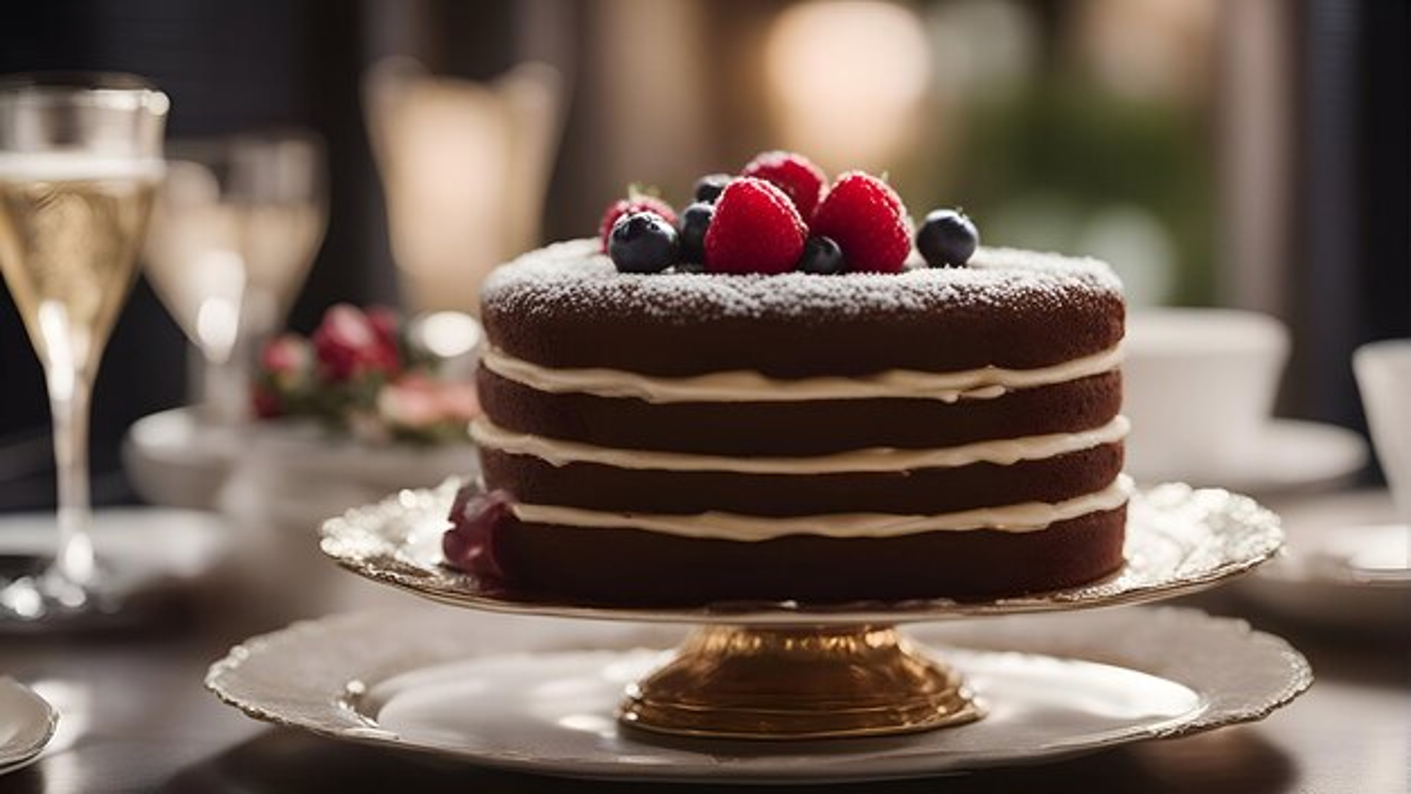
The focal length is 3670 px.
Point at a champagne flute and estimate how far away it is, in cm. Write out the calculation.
Pixel: (235, 246)
Opposite edges: (208, 413), (255, 134)
Span in the image = √((255 − 208)² + (413 − 134)²) = 283 px
Actual span ≈ 11.9 cm
Distance from the camera = focal length × actual span / span in the image = 3670 × 11.9 / 283 = 154.3 cm
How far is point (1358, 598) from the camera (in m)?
1.035
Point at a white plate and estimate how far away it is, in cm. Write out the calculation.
Pixel: (593, 664)
Opposite edges: (215, 691), (1306, 682)
Span in the image = √((1306 − 215)² + (691 − 682)²) = 1091 px
Actual span ≈ 28.6 cm
Distance from the camera = focal length × actual span / span in the image = 3670 × 28.6 / 1091 = 96.2 cm
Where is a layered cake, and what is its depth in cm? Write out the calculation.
Pixel: (799, 416)
Opposite edges: (474, 429), (1116, 409)
Span in the image = √((1116 − 474)² + (429 − 409)²) = 642 px
Actual span ≈ 15.9 cm
Distance from the camera = focal length × actual span / span in the image = 3670 × 15.9 / 642 = 90.9 cm
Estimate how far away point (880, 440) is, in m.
0.899
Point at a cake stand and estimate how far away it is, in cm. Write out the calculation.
Pixel: (817, 643)
Opposite edges: (330, 556), (1303, 664)
Span in the image = √((1303 − 330)² + (664 − 556)²) = 979 px
Actual span ≈ 25.0 cm
Distance from the camera = focal length × actual span / span in the image = 3670 × 25.0 / 979 = 93.7 cm
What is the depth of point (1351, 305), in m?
2.072
